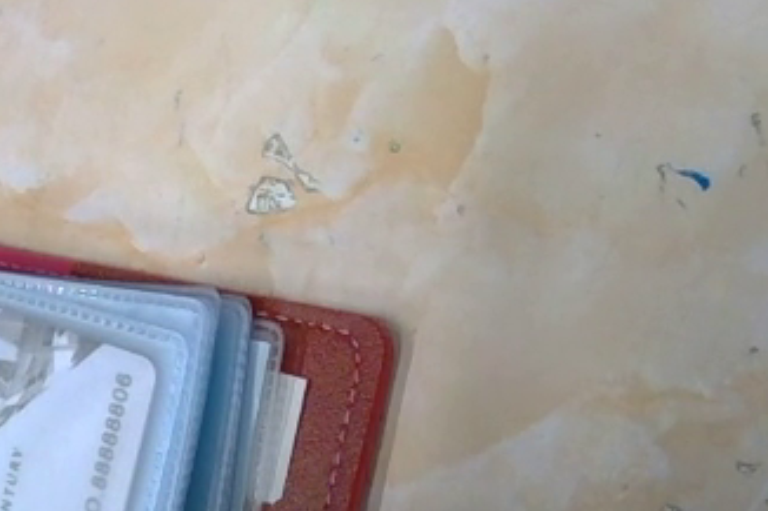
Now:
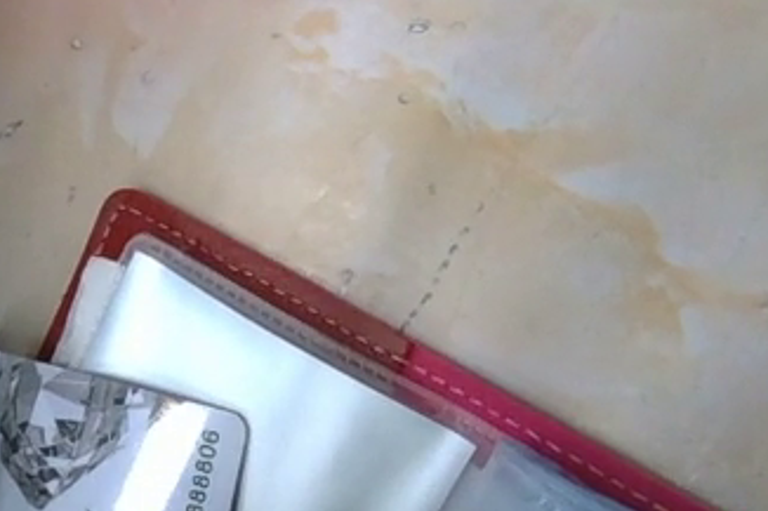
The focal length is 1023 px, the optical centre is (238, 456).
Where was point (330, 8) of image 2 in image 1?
out of view
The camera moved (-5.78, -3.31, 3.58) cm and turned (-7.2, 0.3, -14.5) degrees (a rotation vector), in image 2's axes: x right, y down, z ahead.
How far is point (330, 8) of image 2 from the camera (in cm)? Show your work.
In image 1: out of view, so can't triangulate
Estimated depth ≈ 14.8 cm
